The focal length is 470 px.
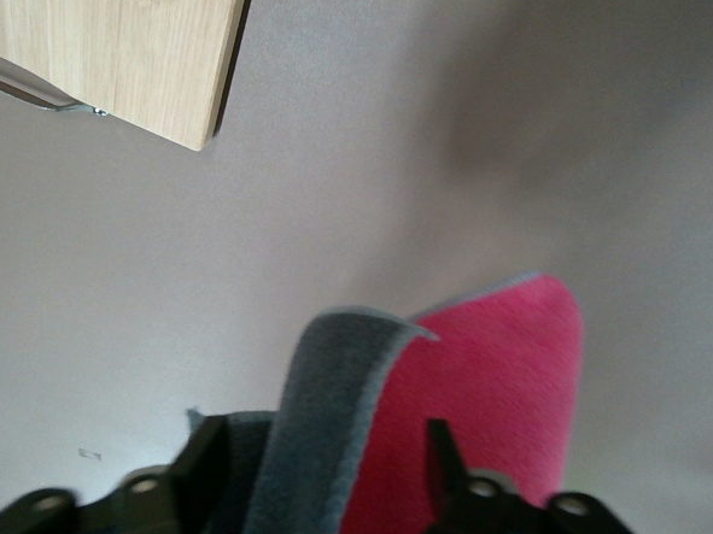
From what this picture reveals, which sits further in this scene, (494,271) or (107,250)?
(107,250)

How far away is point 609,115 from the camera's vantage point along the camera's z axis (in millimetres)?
244

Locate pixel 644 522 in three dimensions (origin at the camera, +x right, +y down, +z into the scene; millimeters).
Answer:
(305, 271, 487)

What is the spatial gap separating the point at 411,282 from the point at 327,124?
4.98 inches

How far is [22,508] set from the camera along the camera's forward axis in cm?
10.1

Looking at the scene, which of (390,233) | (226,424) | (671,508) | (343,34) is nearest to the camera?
(226,424)

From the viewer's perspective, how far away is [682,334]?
1.066 ft

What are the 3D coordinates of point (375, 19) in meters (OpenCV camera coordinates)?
(0.010, -0.124, 0.233)

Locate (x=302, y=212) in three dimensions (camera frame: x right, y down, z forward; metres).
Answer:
(-0.036, -0.036, 0.312)

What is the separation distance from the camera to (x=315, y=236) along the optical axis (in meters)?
0.32

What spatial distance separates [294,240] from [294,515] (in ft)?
0.72

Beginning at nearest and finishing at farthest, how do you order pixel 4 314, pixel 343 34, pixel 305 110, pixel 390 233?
pixel 343 34 → pixel 305 110 → pixel 390 233 → pixel 4 314

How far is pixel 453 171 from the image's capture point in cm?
27.7

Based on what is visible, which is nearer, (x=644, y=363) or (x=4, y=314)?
(x=644, y=363)

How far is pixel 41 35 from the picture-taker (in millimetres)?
248

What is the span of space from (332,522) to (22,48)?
0.29 meters

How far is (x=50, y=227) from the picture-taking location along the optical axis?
0.35 m

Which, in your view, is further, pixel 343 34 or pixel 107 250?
pixel 107 250

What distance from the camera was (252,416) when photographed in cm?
15.6

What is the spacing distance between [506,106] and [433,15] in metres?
0.06

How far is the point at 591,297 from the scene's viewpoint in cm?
31.7

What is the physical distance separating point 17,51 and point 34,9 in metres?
0.03

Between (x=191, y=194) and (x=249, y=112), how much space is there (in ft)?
0.25
